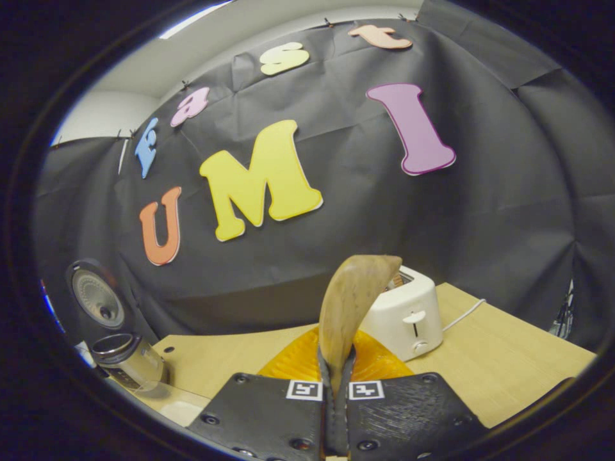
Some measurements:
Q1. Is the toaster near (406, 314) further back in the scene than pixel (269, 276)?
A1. Nope

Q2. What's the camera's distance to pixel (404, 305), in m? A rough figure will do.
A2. 0.27

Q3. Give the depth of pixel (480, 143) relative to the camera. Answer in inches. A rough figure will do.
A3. 15

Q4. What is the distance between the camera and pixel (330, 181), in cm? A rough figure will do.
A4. 52

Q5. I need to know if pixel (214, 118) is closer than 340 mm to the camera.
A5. Nope

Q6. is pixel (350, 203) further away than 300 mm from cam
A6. Yep

